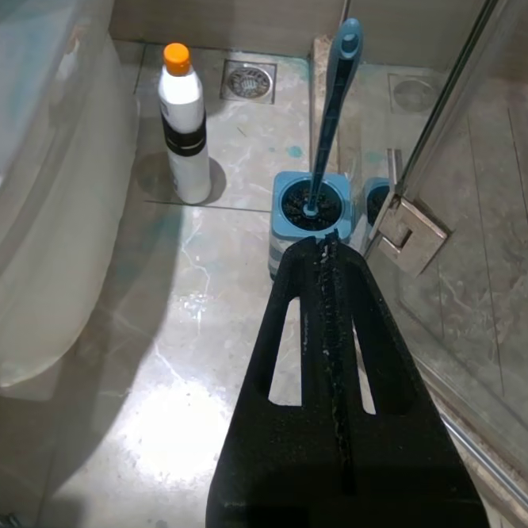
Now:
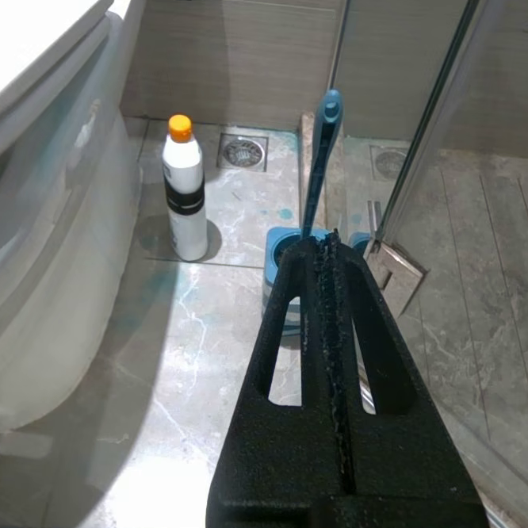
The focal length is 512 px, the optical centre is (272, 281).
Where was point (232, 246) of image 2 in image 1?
[237, 188]
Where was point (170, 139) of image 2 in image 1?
[166, 71]
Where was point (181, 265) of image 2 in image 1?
[183, 209]
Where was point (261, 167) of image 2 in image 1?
[268, 99]
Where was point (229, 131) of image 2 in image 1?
[234, 57]
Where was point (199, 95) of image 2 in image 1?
[200, 15]
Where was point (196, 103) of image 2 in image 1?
[196, 25]
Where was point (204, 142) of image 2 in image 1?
[205, 71]
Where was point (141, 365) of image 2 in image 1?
[142, 316]
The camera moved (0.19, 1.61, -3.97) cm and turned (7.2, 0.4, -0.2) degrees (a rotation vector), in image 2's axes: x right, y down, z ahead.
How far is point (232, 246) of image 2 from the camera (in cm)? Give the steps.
Same point in image 1: (237, 188)
Lens distortion: small
Corrected for the turn = (237, 188) rotated by (-7.2, -0.4, 0.2) degrees = (234, 253)
Shift in y = 253 - 246 = 7 px, too small to triangulate
Depth by eye ≈ 93.2 cm
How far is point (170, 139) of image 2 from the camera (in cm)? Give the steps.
Same point in image 1: (166, 71)
Lens distortion: small
Corrected for the turn = (166, 71) rotated by (-7.2, -0.4, 0.2) degrees = (167, 142)
Shift in x = 167 - 170 = -3 px, too small to triangulate
Depth by eye ≈ 72.3 cm
